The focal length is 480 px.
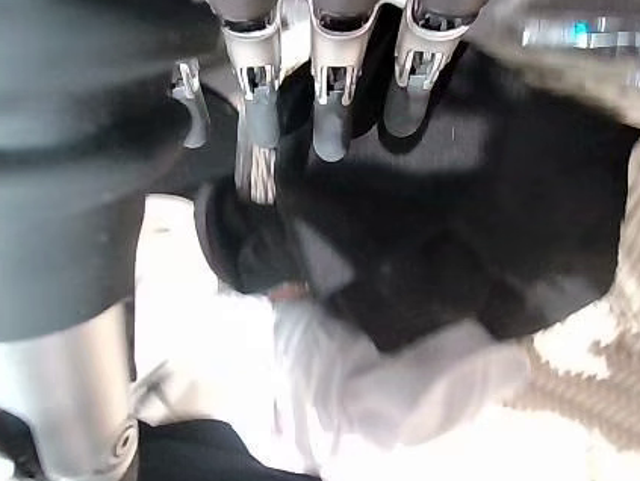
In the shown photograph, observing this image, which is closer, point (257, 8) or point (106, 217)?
point (106, 217)

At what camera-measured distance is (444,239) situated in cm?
18.5

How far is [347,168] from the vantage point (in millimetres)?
181

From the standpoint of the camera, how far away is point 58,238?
0.055 meters

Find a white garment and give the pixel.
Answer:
(388,372)

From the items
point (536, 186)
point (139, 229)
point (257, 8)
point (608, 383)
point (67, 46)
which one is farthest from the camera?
point (608, 383)

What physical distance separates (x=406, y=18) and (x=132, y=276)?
89mm

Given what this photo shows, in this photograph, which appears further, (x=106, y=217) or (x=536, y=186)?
(x=536, y=186)

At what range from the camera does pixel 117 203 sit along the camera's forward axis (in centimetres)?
5.8

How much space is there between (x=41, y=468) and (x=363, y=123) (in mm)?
139

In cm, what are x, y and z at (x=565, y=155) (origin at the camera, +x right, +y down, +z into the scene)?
(8.7, -3.0, 18.3)

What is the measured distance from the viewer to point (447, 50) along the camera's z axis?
12.6cm

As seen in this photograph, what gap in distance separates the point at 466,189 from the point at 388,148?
3.3 centimetres

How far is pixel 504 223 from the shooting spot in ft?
0.606

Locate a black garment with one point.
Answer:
[477,221]

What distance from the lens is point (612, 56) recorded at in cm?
18.3

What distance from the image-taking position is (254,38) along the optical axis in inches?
4.95

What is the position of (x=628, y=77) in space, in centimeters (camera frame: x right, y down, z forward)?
(10.9, -5.7, 18.5)
